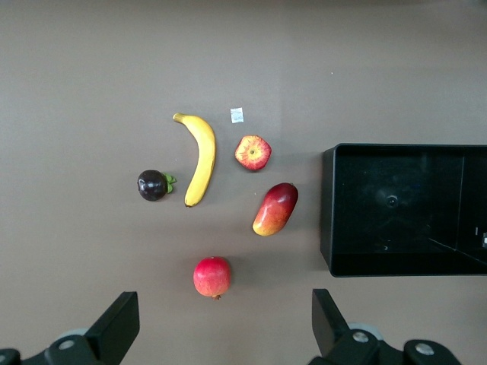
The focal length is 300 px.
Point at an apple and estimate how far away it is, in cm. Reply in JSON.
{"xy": [253, 152], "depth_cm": 56.1}
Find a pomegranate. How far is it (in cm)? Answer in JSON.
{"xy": [211, 274], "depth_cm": 58.3}
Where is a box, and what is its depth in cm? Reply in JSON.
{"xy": [405, 205], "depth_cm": 64.1}
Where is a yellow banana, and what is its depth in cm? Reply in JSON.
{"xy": [196, 125], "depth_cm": 58.2}
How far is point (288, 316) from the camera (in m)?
0.661
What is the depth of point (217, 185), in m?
0.625
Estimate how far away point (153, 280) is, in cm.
64.2
